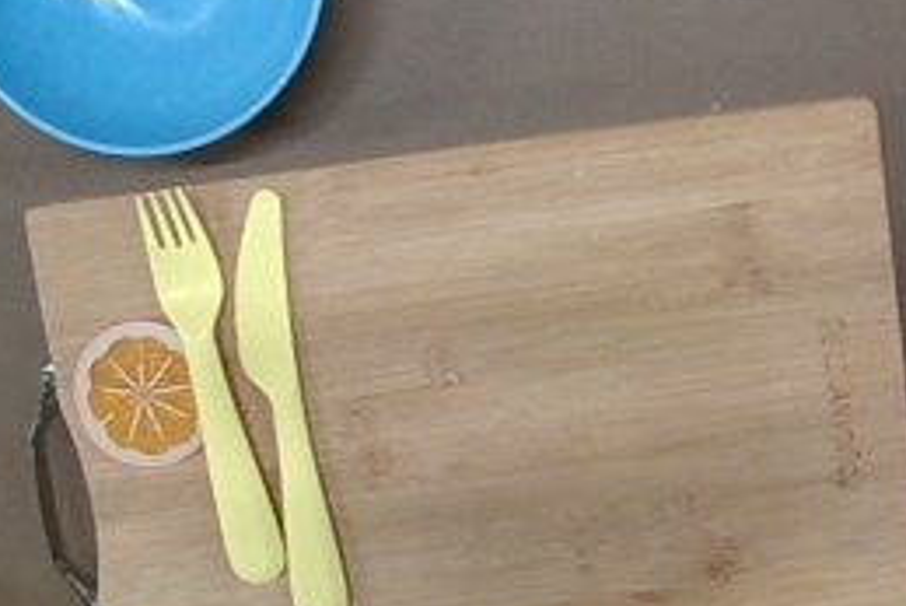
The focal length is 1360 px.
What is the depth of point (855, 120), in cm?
51.7
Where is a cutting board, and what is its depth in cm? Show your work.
Pixel: (564, 411)
Edge pixels: (90, 493), (902, 389)
Size in pixels = √((902 - 90)² + (493 - 389)²) = 819 px
Physical size ≈ 32.2 cm
Depth = focal length × physical size / size in pixels = 1360 × 32.2 / 819 = 53.5 cm
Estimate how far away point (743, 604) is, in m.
0.540
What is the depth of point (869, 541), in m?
0.538
